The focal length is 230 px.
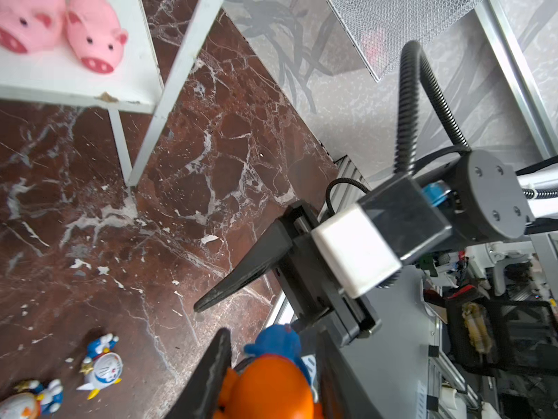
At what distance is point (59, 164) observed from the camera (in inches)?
10.56

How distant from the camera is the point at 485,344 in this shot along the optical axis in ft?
6.150

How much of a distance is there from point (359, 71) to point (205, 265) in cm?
53.5

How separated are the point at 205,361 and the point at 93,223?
28.0cm

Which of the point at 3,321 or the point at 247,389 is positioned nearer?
the point at 247,389

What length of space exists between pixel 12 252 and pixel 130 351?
0.150m

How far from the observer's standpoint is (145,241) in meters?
0.304

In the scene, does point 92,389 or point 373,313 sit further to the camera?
point 92,389

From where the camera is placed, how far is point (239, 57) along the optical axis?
524 millimetres

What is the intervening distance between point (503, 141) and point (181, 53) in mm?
670

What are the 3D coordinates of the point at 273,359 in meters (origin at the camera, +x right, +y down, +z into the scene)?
(-0.002, 0.050, 0.084)

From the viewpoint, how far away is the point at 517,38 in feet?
1.386

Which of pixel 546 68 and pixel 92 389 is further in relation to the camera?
pixel 546 68

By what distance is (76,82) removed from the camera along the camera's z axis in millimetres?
156

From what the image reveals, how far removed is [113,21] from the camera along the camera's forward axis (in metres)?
0.158

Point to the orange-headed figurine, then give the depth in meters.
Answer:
(268, 389), 0.073 meters

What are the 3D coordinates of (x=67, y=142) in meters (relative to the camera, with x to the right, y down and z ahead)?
(-0.256, -0.075, 0.279)

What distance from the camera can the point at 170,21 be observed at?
0.430 meters
